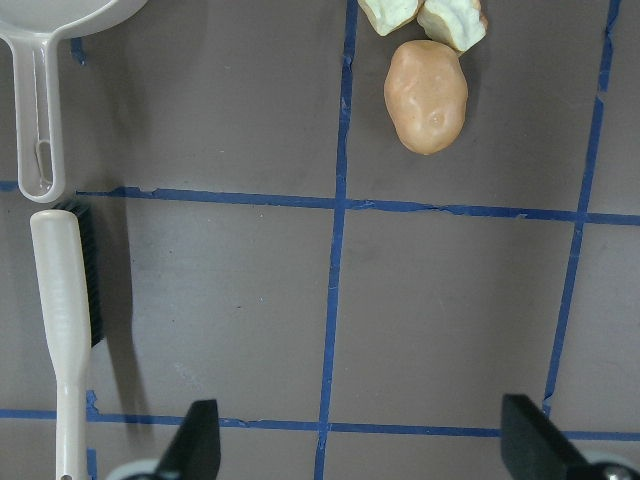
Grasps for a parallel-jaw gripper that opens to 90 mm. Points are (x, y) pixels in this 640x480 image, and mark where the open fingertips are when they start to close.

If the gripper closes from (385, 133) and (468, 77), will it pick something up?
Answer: Yes

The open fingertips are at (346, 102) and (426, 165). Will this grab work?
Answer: No

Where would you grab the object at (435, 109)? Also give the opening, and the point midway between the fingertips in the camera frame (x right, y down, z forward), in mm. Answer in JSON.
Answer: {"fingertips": [[371, 100], [473, 99]], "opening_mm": 88, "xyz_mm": [86, -121, 402]}

